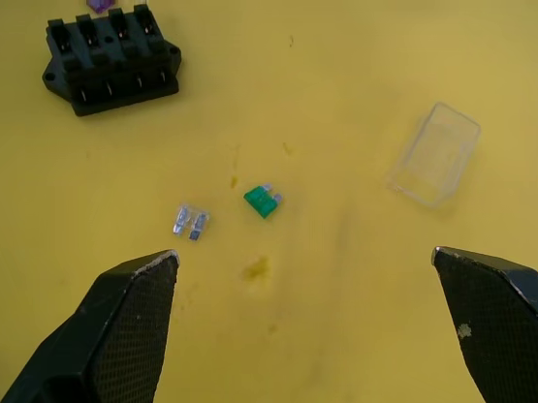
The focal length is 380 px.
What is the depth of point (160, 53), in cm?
21.8
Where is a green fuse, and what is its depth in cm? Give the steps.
Pixel: (259, 198)
Opposite edges: (254, 189), (274, 209)
Span in pixels = √((274 - 254)² + (209 - 189)²) = 28 px
Real span ≈ 1.6 cm
Depth = focal length · real span / span in pixels = 380 · 1.6 / 28 = 21.7 cm
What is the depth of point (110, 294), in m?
0.069
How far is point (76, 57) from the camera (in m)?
0.201
